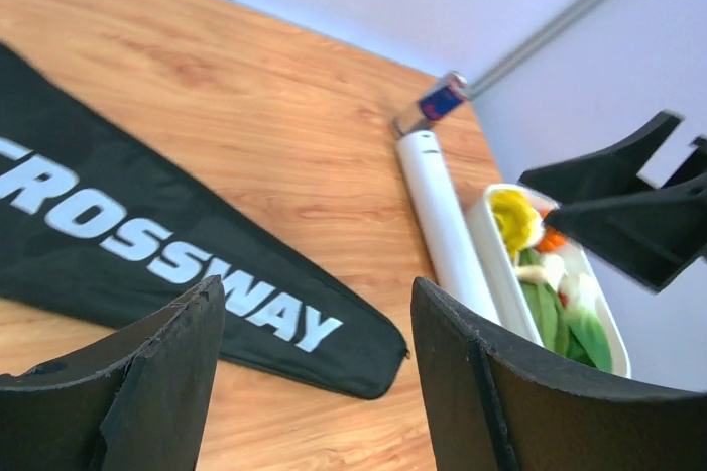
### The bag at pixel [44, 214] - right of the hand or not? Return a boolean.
false

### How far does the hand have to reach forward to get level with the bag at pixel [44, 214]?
roughly 14.9 centimetres

